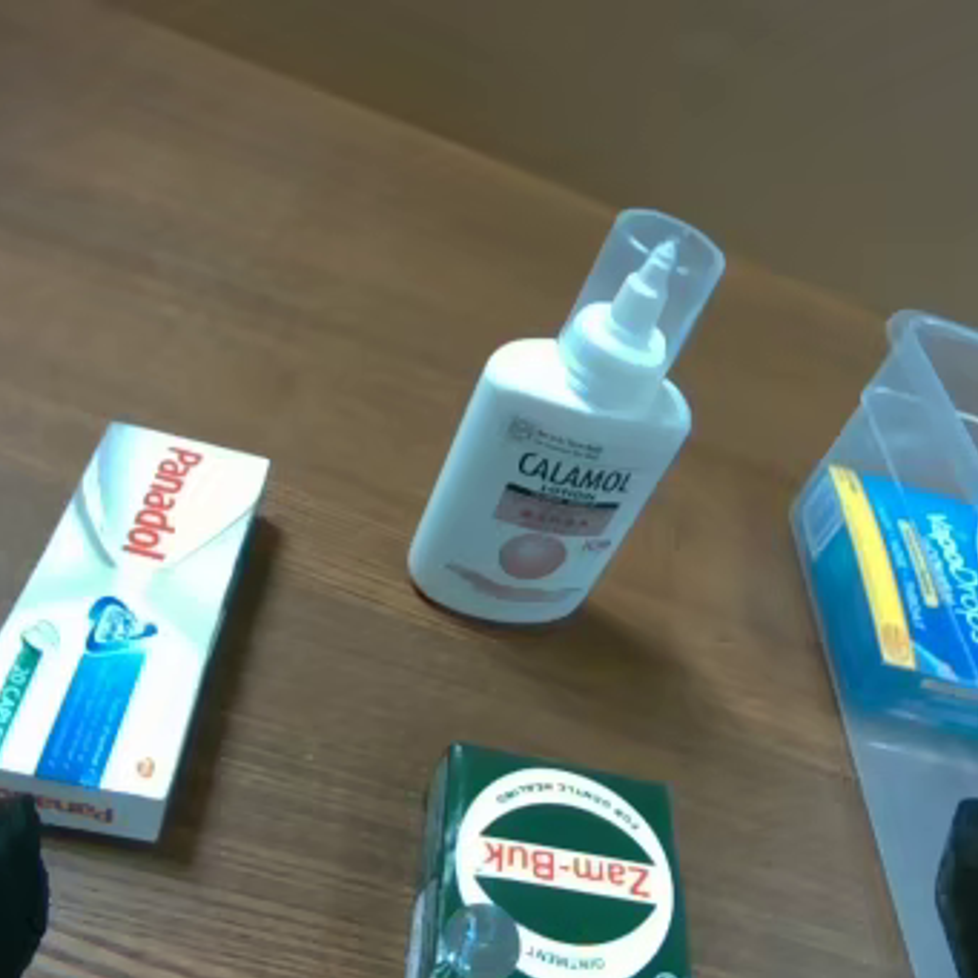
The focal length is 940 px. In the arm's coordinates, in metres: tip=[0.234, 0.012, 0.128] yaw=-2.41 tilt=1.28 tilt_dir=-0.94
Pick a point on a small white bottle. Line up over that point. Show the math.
Small white bottle: pixel (575, 425)
Going straight down, the gripper lands: below the image
Offset right in the image ~ 0.041 m
Offset up in the image ~ 0.154 m
Image right, in the arm's axes = (cos(yaw), sin(yaw)) = (cos(-2.41), sin(-2.41)) = (-0.744, -0.668)
Image up, in the arm's axes = (-sin(yaw), cos(yaw)) = (0.668, -0.744)
Move = offset right * image right + offset up * image up = 0.041 * (-0.744, -0.668) + 0.154 * (0.668, -0.744) = (0.072, -0.142) m
Goal = tip + move = (0.234, 0.012) + (0.072, -0.142) = (0.306, -0.130) m
Distance to move = sqrt(0.072**2 + (-0.142)**2) = 0.159 m
Lined up before the move (within 0.02 m)? 0.159 >= 0.02, so no
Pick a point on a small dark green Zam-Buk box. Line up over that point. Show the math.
Small dark green Zam-Buk box: pixel (549, 913)
Going straight down, the gripper lands: below the image
Offset right in the image ~ 0.053 m
Offset up in the image ~ 0.049 m
Image right, in the arm's axes = (cos(yaw), sin(yaw)) = (cos(-2.41), sin(-2.41)) = (-0.744, -0.668)
Image up, in the arm's axes = (-sin(yaw), cos(yaw)) = (0.668, -0.744)
Move = offset right * image right + offset up * image up = 0.053 * (-0.744, -0.668) + 0.049 * (0.668, -0.744) = (-0.007, -0.072) m
Goal = tip + move = (0.234, 0.012) + (-0.007, -0.072) = (0.227, -0.060) m
Distance to move = sqrt((-0.007)**2 + (-0.072)**2) = 0.072 m
Lined up before the move (within 0.02 m)? 0.072 >= 0.02, so no
